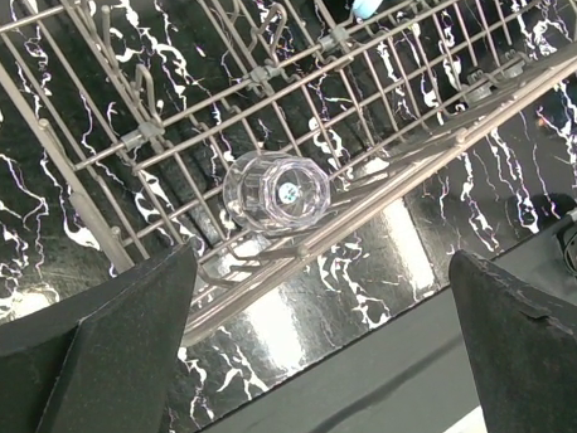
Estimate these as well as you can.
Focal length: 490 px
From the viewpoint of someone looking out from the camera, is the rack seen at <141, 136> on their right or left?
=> Left
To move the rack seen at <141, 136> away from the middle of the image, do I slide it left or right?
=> Left
